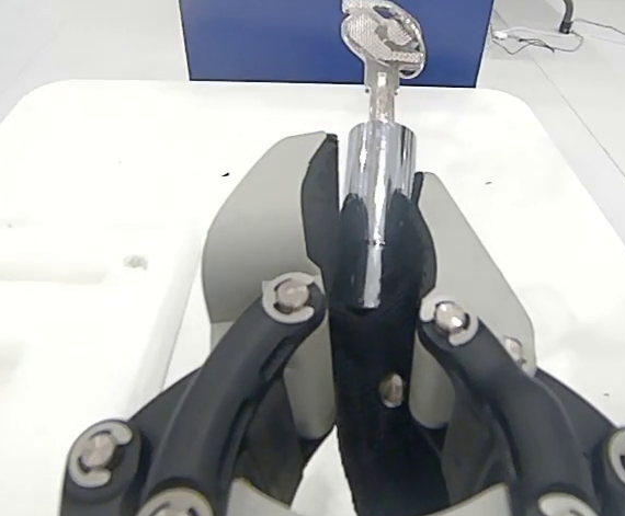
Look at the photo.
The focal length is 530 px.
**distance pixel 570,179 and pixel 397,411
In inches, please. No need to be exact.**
19 inches

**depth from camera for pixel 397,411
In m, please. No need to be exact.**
0.11 metres

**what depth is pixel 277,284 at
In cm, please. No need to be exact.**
9 centimetres

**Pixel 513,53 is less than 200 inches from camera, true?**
Yep

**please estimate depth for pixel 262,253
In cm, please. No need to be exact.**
10 centimetres

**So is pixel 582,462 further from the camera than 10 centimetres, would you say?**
Nope

